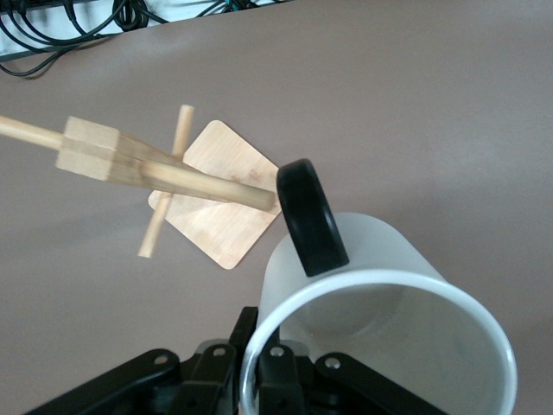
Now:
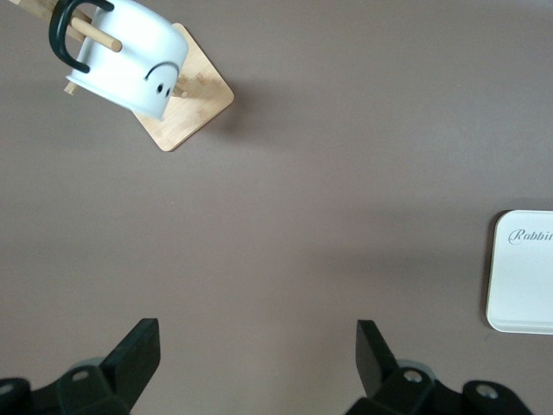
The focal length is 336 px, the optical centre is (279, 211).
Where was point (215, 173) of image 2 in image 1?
hidden
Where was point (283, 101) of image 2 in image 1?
[355, 179]
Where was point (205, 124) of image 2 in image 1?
[269, 226]
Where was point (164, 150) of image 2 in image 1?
[228, 268]
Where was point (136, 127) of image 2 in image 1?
[187, 248]
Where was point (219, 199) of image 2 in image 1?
hidden
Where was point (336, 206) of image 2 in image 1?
hidden
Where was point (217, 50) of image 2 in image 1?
[265, 139]
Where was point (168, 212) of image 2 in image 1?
hidden
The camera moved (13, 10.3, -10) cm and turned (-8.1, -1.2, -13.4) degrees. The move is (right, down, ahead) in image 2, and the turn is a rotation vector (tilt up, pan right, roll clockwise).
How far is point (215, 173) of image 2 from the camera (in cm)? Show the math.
Same point in image 1: hidden, so can't triangulate
Estimated depth ≈ 59.8 cm
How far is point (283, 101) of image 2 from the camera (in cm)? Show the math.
Same point in image 1: (355, 179)
Lens distortion: small
Without the rotation = (355, 179) rotated by (8.1, 1.2, 13.4) degrees = (375, 150)
Disparity in x = 375 − 283 = 92 px
Pixels from centre = 375 − 279 = 96 px
Depth = (focal length × move right − pixels from centre × move ahead) / disparity = (336 × 13 − 96 × (-10)) / 92 = (4368 − (-960)) / 92 = 5328 / 92 = 57.9 cm
